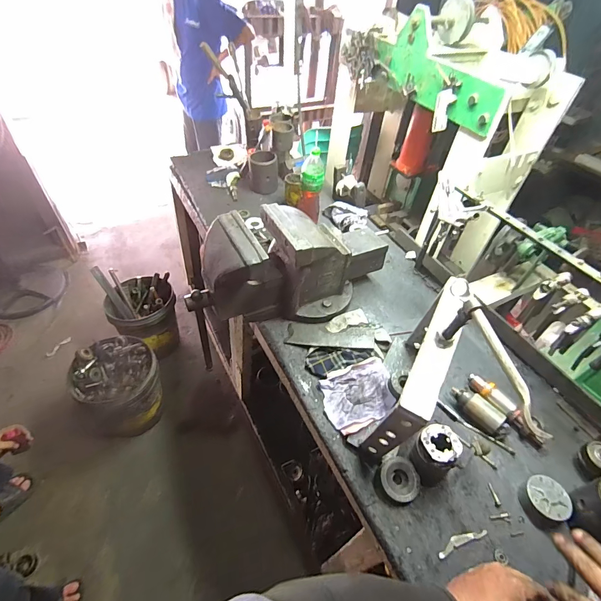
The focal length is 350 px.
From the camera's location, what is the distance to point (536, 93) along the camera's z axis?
1081mm

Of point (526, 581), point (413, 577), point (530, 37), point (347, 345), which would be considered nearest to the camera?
point (526, 581)

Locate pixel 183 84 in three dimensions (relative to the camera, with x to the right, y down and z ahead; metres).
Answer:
(-0.716, -1.319, 2.112)

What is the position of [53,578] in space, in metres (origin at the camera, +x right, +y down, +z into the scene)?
(-0.904, 1.018, 1.266)

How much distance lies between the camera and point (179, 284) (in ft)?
6.987

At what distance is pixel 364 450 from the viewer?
2.454ft

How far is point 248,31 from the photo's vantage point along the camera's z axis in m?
1.830

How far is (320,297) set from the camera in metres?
0.967

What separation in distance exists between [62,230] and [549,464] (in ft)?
8.162

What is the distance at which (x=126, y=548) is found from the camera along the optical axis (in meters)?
1.258

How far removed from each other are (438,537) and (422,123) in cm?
127.4

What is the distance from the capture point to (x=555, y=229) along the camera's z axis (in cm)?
112.7

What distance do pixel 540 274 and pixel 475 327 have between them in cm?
55.8

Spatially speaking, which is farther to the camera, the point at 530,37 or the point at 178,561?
the point at 178,561

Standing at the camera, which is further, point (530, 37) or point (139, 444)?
point (139, 444)

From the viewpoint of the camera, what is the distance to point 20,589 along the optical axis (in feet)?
3.013

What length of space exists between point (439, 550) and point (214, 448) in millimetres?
1103

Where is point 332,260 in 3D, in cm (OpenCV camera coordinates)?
(8.4, -10.2, 89.3)

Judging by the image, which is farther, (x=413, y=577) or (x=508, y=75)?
(x=508, y=75)

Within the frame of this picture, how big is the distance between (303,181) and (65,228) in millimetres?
1687

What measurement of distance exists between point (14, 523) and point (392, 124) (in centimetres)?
227.5

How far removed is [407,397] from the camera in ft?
1.748

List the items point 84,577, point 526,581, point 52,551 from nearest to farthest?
point 526,581 < point 84,577 < point 52,551
